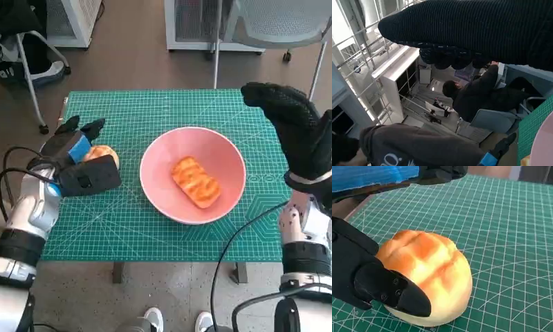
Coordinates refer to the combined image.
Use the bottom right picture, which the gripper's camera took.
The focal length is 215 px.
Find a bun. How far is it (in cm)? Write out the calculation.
Pixel: (433, 268)
Endpoints: (418, 230), (434, 326)
Size in pixels = √((434 − 418)² + (326 − 230)²) = 97 px
Actual size ≈ 6.8 cm
Distance from the camera = focal length × actual size ÷ size in pixels = 215 × 6.8 ÷ 97 = 15.1 cm
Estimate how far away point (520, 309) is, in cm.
15.9
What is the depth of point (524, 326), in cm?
14.9
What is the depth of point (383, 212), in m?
0.269
